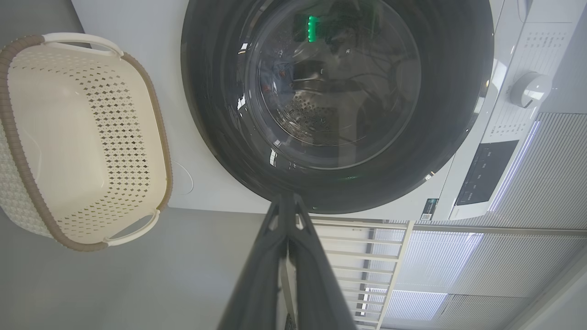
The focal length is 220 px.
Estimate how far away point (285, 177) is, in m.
0.452
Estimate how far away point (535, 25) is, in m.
0.271
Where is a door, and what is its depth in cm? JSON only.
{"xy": [220, 114], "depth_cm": 40.2}
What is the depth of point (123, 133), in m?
0.435
